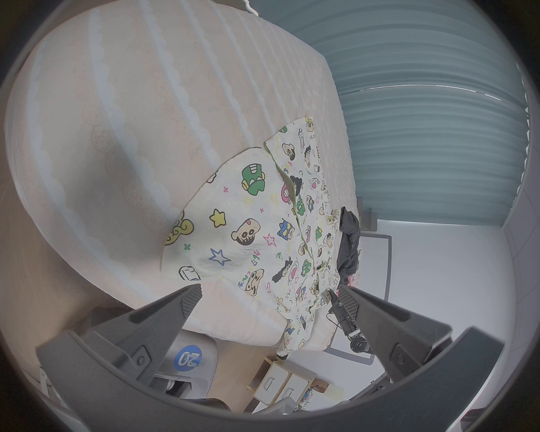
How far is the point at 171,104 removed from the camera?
11.4 centimetres

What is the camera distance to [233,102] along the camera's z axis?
0.18m

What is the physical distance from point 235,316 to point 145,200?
210 mm

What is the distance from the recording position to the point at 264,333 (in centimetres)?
27.2

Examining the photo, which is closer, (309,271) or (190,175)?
(190,175)

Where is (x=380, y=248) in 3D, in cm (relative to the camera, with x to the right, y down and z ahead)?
(135.8, 39.1, 150.0)

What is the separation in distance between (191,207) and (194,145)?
0.07 metres

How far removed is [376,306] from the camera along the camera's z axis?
5.4 centimetres

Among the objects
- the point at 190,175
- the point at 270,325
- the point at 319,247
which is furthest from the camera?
the point at 319,247

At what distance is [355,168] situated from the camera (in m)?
1.51

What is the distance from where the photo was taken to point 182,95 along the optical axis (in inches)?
4.77

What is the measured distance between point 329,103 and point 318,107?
26.9 cm

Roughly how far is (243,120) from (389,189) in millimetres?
1947

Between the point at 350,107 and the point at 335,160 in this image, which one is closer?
the point at 335,160

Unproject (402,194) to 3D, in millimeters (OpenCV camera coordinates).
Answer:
(1620, -261, 1374)

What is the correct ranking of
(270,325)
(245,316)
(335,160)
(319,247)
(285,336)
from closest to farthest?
1. (245,316)
2. (270,325)
3. (285,336)
4. (319,247)
5. (335,160)

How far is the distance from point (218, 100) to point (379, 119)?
1547mm

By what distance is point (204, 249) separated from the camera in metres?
0.16

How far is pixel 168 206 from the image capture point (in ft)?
0.41

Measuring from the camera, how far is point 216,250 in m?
0.17

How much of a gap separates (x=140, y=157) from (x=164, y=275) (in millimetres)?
118

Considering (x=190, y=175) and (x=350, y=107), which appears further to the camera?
(x=350, y=107)

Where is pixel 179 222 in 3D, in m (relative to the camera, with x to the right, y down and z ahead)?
(-0.093, 0.007, 0.137)
